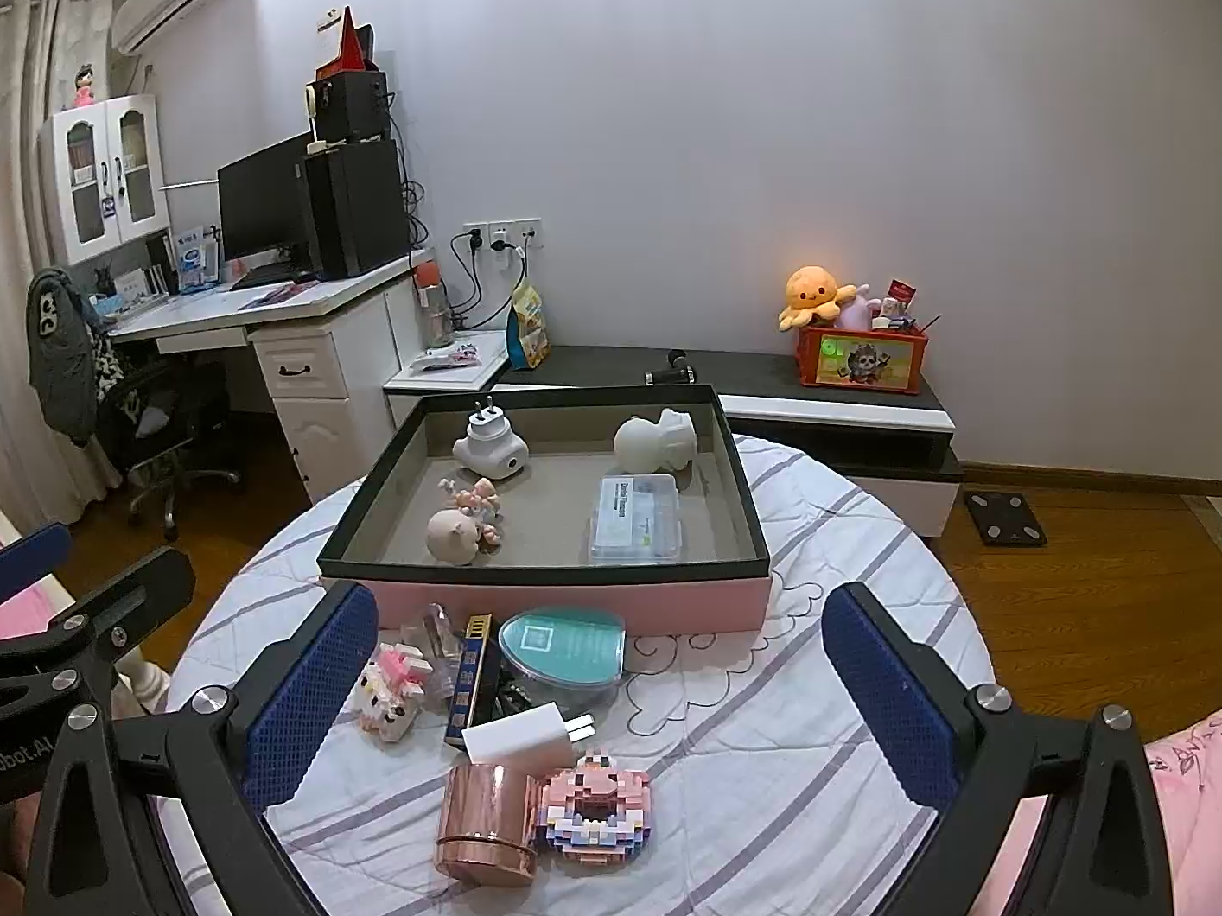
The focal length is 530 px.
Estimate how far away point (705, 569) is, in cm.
28.5
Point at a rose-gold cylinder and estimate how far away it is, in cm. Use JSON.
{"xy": [486, 825], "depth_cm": 17.8}
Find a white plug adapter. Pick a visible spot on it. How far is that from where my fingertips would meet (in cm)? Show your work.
Where the fingertips would meet: pixel (600, 583), depth ≈ 12.9 cm
White plug adapter: pixel (491, 454), depth ≈ 45.4 cm
Ahead = object depth - fingertip depth = 45.4 - 12.9 = 32.5 cm
Right of the fingertips ≈ -9.1 cm
Down from the fingertips ≈ -2.1 cm
Total distance = √(ahead² + right² + down²) = √(32.5² + (-9.1)² + (-2.1)²) = 33.8 cm
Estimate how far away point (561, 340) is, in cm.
161.4
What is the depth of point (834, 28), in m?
0.97
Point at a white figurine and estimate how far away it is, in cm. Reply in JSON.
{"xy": [655, 441], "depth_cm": 43.3}
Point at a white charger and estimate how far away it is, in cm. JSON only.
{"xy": [521, 734], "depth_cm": 22.3}
